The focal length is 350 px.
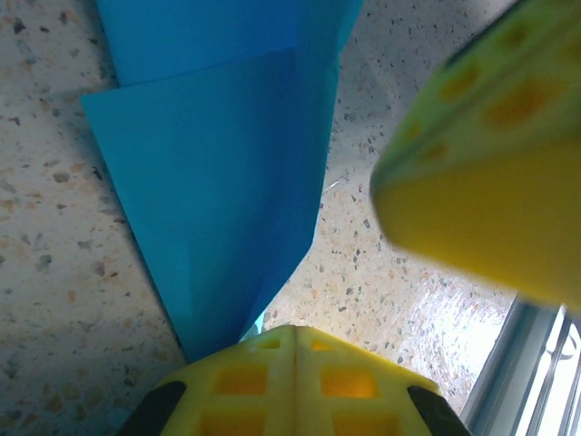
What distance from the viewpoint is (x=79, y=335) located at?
0.071 metres

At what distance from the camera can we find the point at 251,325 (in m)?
0.090

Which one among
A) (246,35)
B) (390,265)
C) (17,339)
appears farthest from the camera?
(390,265)

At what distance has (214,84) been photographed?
3.60 inches

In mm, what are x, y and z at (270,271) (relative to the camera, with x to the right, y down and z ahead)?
(-6, 15, 96)

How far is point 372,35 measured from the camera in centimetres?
14.5

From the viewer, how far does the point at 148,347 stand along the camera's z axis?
78 millimetres

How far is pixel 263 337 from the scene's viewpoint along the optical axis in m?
0.083

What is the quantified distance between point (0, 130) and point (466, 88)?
0.292ft

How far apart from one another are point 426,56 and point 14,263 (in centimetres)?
17.8

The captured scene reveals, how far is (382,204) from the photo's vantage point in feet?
0.215

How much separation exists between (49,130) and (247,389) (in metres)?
0.067

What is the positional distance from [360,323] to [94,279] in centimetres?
8.1

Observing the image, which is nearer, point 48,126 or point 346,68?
point 48,126

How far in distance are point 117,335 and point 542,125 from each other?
0.275ft

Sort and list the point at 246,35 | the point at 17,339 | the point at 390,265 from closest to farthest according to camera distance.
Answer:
the point at 17,339 < the point at 246,35 < the point at 390,265

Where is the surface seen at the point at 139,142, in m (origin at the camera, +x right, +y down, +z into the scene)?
(-0.034, -0.017, 0.080)

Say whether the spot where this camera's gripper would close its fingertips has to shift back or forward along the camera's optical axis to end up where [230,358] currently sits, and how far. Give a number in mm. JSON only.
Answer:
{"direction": "back", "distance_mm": 20}

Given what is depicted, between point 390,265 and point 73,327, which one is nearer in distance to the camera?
point 73,327

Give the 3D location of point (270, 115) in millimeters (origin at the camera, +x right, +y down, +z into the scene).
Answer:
(-6, -29, 101)

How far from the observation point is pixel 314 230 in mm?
109

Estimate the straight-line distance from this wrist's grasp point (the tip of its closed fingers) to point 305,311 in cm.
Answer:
1.4

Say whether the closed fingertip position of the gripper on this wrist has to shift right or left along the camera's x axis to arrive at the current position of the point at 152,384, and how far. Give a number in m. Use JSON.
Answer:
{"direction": "left", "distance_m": 0.032}

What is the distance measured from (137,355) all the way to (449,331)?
0.124 meters

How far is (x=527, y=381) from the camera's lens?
18.6cm

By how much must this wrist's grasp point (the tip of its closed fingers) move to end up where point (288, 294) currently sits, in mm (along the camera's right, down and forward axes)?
(-2, -12, 9)

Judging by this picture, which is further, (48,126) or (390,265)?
(390,265)
